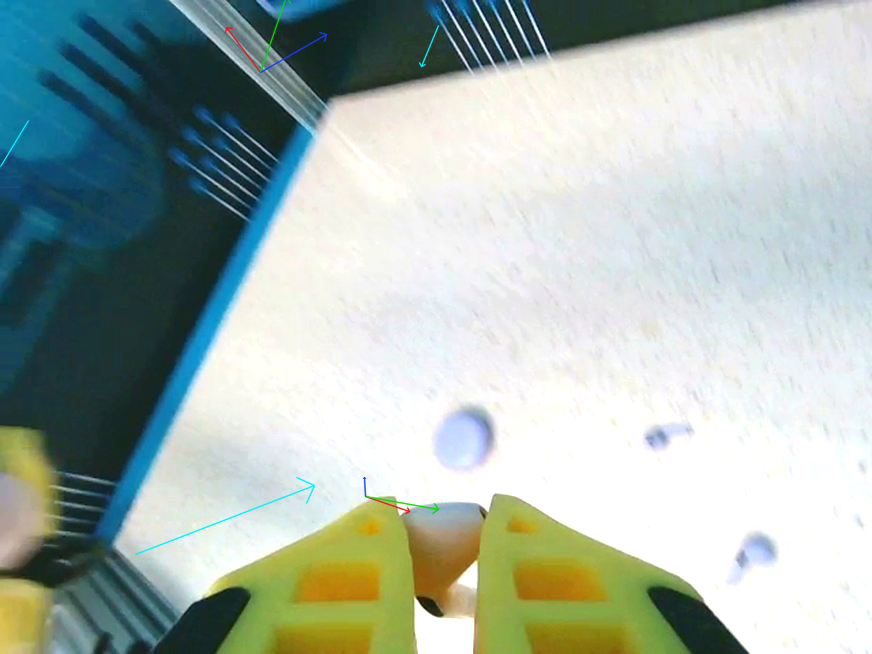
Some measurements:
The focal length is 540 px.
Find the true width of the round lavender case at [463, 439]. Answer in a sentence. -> I'd say 5.2 centimeters.
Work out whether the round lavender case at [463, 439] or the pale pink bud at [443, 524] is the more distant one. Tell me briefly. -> The round lavender case.
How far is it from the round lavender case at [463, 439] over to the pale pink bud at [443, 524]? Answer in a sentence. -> It's about 35.2 centimeters.
